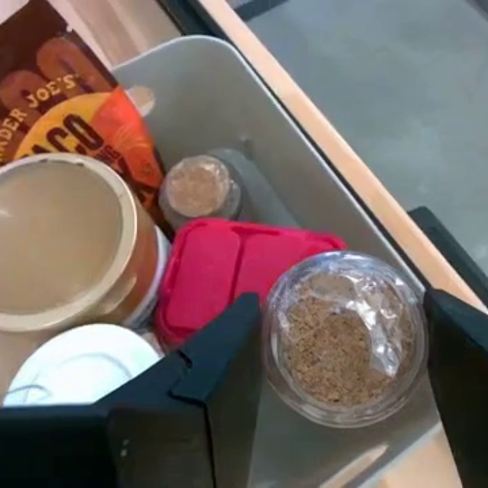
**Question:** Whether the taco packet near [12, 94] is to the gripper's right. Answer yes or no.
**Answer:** no

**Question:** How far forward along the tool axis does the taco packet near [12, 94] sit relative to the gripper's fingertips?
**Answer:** ~3.0in

